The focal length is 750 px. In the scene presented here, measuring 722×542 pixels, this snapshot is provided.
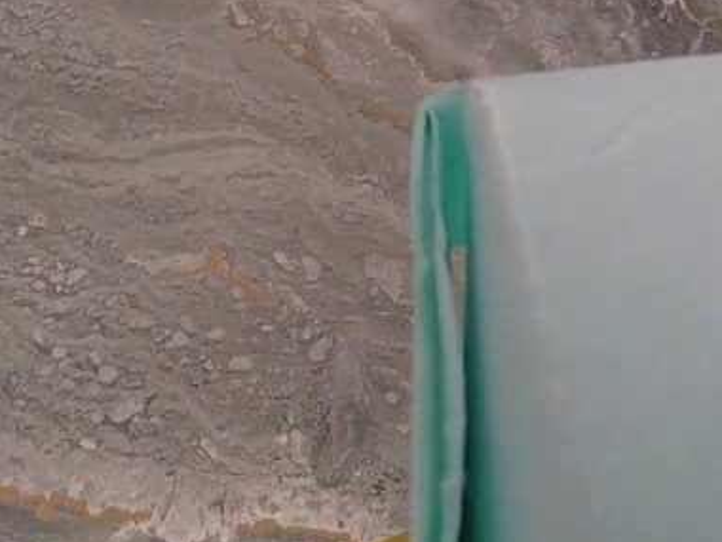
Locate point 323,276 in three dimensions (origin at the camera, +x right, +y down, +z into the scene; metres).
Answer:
(-0.007, 0.001, 0.159)

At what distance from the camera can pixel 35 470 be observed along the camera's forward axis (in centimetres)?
14.6

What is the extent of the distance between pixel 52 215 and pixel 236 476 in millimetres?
62

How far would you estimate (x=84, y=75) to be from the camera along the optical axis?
157mm

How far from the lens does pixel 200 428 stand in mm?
151

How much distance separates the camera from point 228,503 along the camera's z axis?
0.494 feet

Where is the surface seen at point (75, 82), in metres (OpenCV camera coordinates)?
(-0.056, -0.037, 0.156)

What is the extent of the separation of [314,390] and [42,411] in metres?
0.051

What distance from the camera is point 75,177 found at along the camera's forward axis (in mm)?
154

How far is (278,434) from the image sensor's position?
153 millimetres

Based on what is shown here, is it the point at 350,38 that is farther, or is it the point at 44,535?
the point at 350,38

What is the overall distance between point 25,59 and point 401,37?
0.076 metres

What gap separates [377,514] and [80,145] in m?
0.095

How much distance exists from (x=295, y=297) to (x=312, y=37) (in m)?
0.056

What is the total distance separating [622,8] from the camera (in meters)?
0.178

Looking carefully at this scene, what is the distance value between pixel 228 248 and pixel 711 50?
129mm

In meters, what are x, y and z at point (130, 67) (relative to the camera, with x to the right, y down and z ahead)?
(-0.046, -0.041, 0.158)

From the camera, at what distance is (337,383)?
0.514ft

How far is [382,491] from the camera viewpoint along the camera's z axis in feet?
0.509
